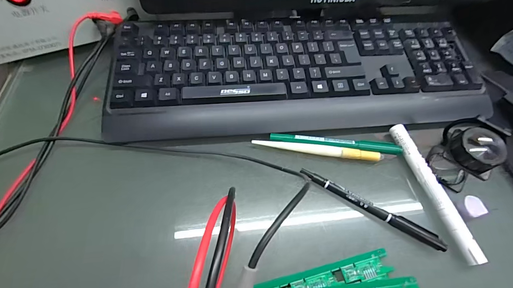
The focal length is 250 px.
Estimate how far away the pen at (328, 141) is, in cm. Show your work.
Opposite edges: (270, 135), (401, 150)
True size parallel to the image plane ≈ 14.4 cm
Size in the image = √((401 − 270)² + (150 − 135)²) = 132 px
Distance = focal length × true size ÷ size in the image = 250 × 14.4 ÷ 132 = 27.3 cm
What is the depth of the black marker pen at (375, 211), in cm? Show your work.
Opposite edges: (300, 169), (447, 248)
True size parallel to the image plane ≈ 15.8 cm
Size in the image = √((447 − 300)² + (248 − 169)²) = 167 px
Distance = focal length × true size ÷ size in the image = 250 × 15.8 ÷ 167 = 23.7 cm
